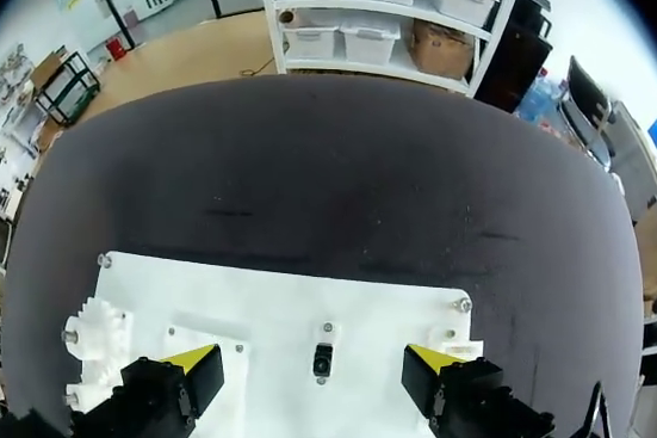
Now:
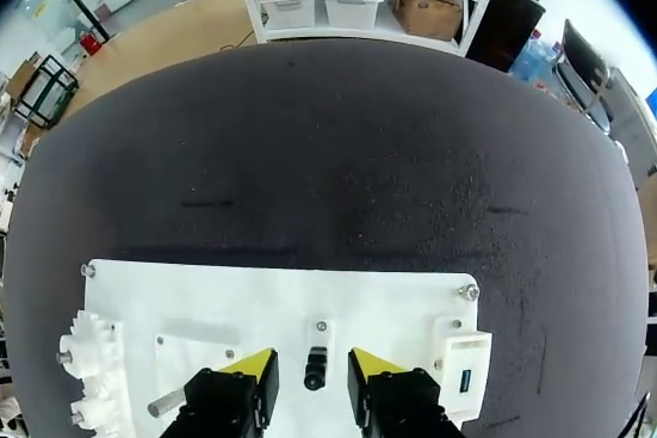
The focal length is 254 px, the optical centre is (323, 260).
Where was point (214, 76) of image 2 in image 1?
[241, 98]
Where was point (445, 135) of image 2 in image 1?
[446, 167]
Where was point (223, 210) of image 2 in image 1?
[243, 219]
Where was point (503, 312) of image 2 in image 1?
[494, 326]
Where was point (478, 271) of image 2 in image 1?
[472, 288]
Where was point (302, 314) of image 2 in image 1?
[309, 316]
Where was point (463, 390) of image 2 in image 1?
hidden
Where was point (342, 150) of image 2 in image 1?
[354, 176]
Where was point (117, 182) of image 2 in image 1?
[142, 183]
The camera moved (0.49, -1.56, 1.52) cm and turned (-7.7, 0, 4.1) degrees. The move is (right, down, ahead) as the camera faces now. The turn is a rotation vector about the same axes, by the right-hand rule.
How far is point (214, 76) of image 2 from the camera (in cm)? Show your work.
Same point in image 1: (241, 98)
Lens distortion: too large to triangulate
Depth by eye ~ 17.1 cm
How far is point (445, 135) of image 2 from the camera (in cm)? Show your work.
Same point in image 1: (446, 167)
Lens distortion: too large to triangulate
Depth by eye ~ 15.5 cm
